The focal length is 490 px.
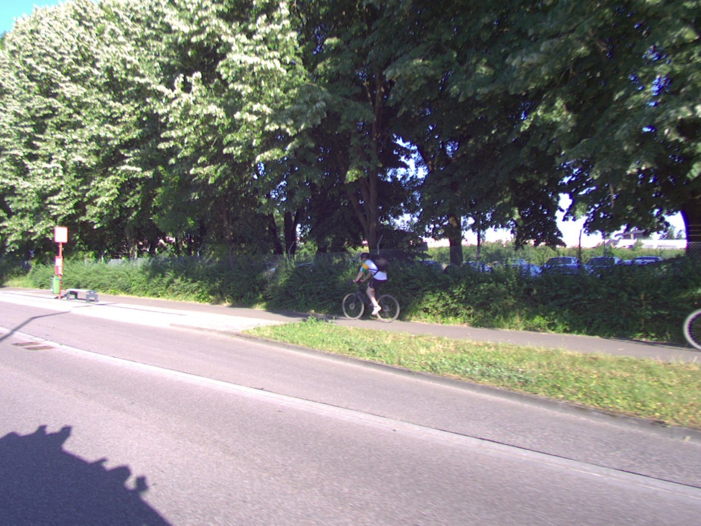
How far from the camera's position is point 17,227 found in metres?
27.0

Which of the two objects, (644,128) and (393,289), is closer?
(644,128)

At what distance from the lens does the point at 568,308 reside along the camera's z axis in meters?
11.2

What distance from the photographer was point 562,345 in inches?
327

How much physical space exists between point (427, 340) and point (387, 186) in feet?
28.8

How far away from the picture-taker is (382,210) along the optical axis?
739 inches

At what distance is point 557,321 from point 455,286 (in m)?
2.55

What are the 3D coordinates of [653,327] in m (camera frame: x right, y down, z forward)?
(5.93, 1.22, 10.16)

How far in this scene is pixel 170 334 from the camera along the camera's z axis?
430 inches

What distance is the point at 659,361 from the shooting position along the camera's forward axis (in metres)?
7.53

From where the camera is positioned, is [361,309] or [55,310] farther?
[55,310]

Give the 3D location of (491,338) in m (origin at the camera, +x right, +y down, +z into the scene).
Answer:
(2.71, 1.43, 9.75)

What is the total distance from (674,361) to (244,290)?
1301 centimetres

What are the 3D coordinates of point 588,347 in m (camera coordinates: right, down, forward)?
(4.10, 1.43, 8.86)

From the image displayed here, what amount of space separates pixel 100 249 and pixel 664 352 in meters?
30.4

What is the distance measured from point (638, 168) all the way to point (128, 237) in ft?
90.4

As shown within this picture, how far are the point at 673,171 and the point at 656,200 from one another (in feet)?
2.24

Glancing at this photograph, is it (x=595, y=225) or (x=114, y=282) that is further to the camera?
(x=114, y=282)

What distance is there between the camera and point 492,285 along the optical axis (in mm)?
11886

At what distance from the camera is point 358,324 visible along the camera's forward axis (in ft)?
39.5

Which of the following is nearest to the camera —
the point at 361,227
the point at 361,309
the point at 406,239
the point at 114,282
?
the point at 361,309

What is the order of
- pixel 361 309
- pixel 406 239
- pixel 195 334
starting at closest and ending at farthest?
pixel 195 334 < pixel 361 309 < pixel 406 239

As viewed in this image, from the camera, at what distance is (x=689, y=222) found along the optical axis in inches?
510
